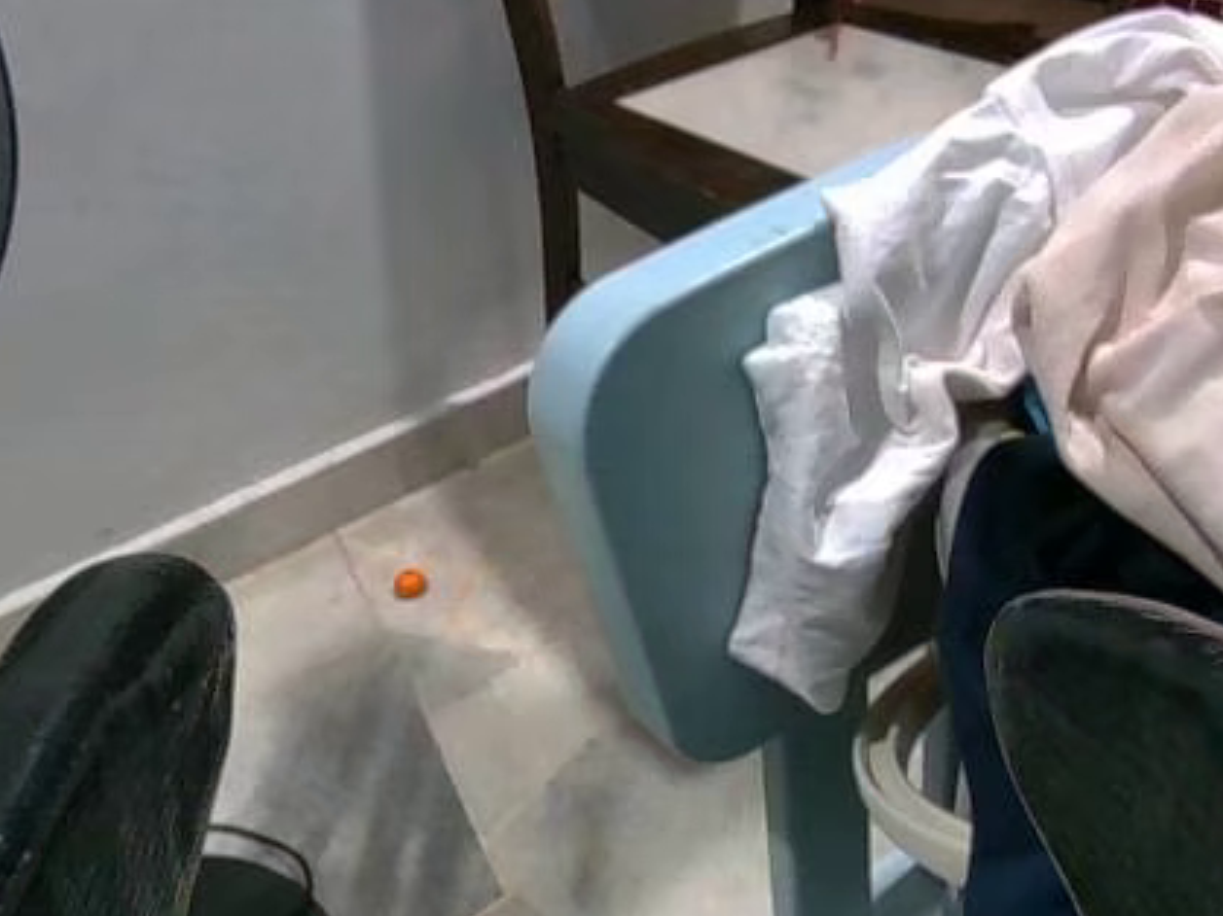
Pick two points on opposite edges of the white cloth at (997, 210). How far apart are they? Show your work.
Real span ≈ 20.5 cm
Opposite edges: (751, 567), (1132, 15)
Span in pixels = √((1132 - 751)² + (567 - 15)²) = 671 px
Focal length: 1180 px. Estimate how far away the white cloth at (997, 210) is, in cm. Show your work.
Distance from the camera = focal length · real span / span in pixels = 1180 · 20.5 / 671 = 36.1 cm
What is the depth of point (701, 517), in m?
0.361
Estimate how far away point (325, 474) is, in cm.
124.7
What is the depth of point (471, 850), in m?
0.985
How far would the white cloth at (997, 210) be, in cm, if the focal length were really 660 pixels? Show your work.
Distance from the camera = focal length · real span / span in pixels = 660 · 20.5 / 671 = 20.2 cm
